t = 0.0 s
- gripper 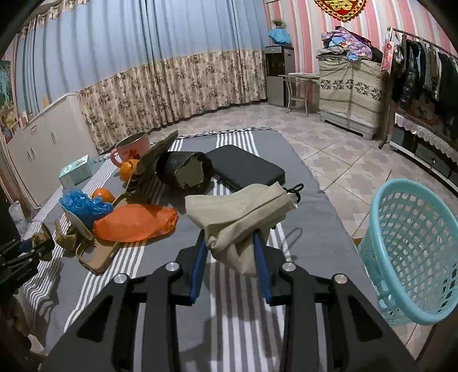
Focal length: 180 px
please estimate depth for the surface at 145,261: 0.18 m.
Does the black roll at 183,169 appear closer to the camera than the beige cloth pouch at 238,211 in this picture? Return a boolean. False
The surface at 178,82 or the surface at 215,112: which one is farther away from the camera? The surface at 215,112.
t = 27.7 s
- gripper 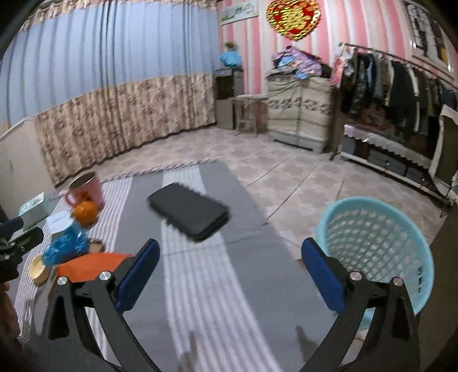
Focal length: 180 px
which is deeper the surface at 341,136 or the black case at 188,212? The surface at 341,136.
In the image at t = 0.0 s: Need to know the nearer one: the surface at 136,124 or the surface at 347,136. The surface at 347,136.
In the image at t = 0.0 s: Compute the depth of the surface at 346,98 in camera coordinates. 1.41 m.
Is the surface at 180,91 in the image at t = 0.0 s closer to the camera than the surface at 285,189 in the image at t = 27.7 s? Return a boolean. False
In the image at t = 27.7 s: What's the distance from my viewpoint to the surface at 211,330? 0.13 m.
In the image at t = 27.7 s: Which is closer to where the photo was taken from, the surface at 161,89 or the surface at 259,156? The surface at 259,156.
